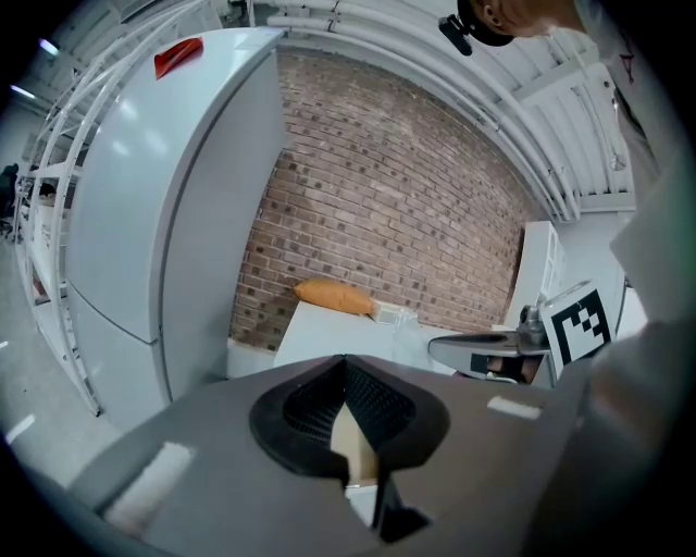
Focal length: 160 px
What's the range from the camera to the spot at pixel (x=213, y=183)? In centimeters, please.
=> Approximately 33.0 cm.
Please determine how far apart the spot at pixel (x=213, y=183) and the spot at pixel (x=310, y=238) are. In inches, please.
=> Roughly 21.3 in.
